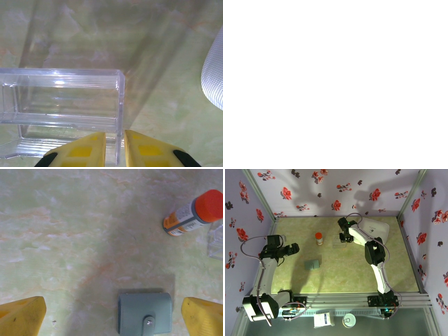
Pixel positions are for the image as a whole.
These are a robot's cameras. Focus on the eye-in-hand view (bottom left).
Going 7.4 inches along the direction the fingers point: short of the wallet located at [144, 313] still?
no
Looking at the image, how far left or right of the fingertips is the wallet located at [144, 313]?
Around 5.8 centimetres right.
